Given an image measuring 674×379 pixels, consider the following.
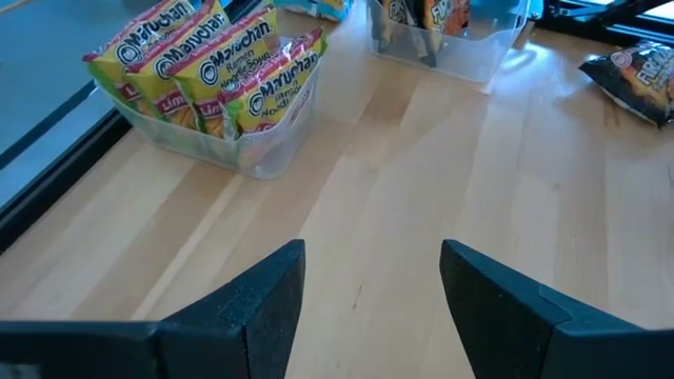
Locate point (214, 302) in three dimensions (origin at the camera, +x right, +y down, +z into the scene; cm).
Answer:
(-2.4, 2.1, 6.5)

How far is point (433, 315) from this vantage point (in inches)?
11.59

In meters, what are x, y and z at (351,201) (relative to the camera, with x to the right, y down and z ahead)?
(0.012, 0.009, 0.353)

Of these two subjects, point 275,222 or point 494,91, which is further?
point 494,91

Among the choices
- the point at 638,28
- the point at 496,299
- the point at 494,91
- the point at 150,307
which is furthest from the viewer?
the point at 638,28

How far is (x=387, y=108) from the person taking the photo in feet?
1.396

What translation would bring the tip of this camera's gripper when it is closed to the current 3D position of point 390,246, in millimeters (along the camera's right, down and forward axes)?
(38, 33, 218)

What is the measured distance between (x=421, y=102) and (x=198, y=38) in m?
0.265

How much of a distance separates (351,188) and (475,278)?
11.06 inches

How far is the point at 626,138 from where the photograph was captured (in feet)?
1.349

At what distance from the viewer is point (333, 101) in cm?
43.0

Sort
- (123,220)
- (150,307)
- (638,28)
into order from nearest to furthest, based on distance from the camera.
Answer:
1. (150,307)
2. (123,220)
3. (638,28)

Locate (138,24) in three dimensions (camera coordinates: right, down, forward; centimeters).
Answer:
(-19.4, -16.2, 32.5)

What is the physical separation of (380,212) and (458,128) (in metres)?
0.155

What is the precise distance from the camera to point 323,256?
1.049ft

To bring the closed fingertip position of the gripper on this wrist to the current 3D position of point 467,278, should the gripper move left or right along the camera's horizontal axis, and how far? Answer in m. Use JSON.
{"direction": "right", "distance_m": 0.022}

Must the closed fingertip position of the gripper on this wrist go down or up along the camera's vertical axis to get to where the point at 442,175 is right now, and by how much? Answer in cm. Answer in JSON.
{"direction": "up", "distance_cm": 3.9}

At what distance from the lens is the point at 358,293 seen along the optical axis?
30.3cm

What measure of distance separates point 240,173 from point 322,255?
12.7cm

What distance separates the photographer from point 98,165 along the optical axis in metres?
0.365

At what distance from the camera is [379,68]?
0.467m

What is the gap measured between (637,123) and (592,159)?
10.1 cm

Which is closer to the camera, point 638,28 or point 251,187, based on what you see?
point 251,187

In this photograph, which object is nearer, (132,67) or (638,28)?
(132,67)

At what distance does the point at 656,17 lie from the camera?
50.7cm

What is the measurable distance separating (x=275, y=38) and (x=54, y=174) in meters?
0.260

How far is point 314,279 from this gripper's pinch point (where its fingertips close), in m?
0.210
